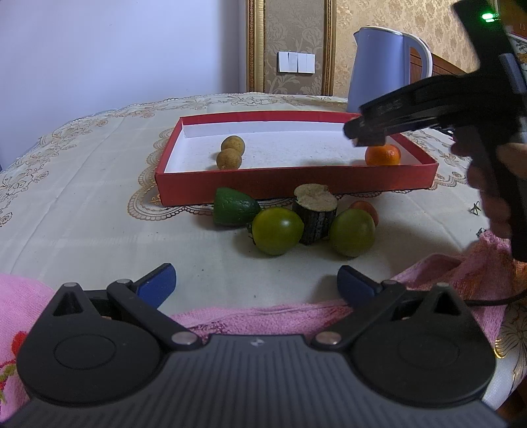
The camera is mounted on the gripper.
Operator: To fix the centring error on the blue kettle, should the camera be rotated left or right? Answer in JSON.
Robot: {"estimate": "right"}
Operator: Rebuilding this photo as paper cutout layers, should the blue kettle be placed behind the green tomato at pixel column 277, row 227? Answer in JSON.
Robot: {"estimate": "yes"}
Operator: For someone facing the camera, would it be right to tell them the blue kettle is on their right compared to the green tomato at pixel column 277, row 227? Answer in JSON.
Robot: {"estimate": "no"}
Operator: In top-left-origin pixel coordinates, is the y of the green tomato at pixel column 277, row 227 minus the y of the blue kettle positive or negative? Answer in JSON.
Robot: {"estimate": "positive"}
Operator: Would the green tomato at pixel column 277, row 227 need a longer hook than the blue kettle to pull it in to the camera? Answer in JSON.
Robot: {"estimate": "no"}
